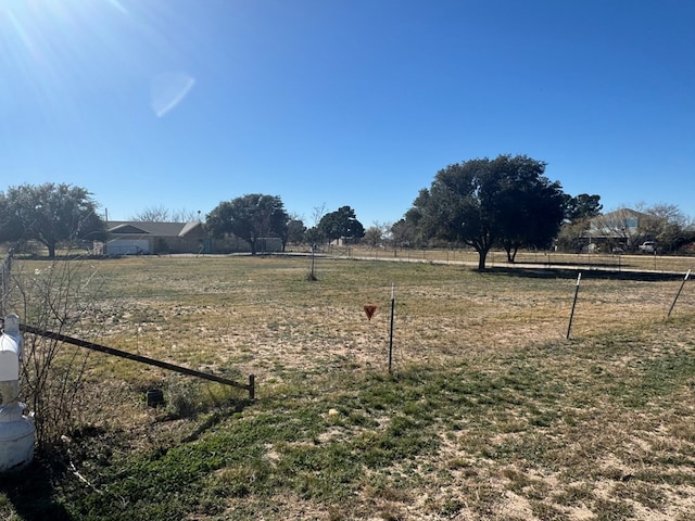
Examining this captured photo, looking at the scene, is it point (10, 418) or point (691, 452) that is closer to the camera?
point (10, 418)

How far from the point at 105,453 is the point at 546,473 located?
3.99 m

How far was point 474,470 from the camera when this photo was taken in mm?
3680

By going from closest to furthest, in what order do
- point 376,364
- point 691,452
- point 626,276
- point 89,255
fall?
1. point 691,452
2. point 89,255
3. point 376,364
4. point 626,276

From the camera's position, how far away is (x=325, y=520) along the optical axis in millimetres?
2924

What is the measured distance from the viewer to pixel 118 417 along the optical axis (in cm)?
454

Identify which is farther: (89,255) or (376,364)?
(376,364)

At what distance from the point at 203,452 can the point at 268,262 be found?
125ft

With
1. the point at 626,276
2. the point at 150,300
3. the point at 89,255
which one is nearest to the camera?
the point at 89,255

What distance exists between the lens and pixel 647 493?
132 inches

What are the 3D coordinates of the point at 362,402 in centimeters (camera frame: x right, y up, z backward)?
(19, -185, -535)

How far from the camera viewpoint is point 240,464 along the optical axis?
3648 millimetres

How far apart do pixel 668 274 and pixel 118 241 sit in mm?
63766

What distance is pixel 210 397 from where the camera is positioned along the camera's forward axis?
16.9ft

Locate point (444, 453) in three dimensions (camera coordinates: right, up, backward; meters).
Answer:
(0.95, -1.88, -3.98)

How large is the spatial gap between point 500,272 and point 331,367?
25.2 m

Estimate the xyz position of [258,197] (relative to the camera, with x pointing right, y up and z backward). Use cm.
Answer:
(-1398, 1004, -6456)

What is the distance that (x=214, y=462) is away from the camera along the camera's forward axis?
3.63 metres

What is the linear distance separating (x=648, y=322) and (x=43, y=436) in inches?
522

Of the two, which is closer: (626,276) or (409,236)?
(626,276)

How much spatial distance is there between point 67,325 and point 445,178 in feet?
103

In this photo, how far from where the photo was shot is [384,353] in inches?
315

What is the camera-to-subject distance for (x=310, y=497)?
3195mm
